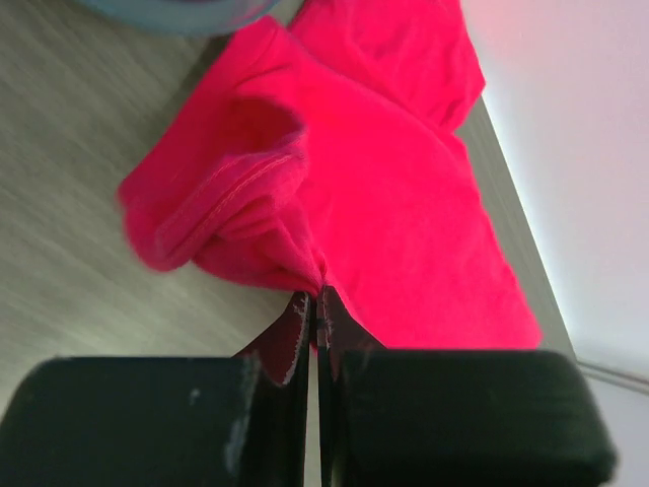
please estimate depth for the spot at pixel [385, 84]
Answer in inches. Return JSON.
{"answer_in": 12.8}
Is the spot at pixel [496, 191] more in the foreground than the spot at pixel [329, 187]? Return JSON.
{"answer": false}
If I'm looking through this camera, how far away is the spot at pixel [215, 110] in inches? Return JSON.
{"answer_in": 9.0}
Work out how far the spot at pixel [169, 17] is from the camera's viewpoint. Answer in inches. Return JSON.
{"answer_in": 5.9}
In this picture, how far from the camera is the spot at pixel [226, 51] in inches? Return JSON.
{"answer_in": 9.1}
Estimate the camera's range to the spot at pixel [72, 180]. Answer in inches. Return JSON.
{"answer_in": 7.8}
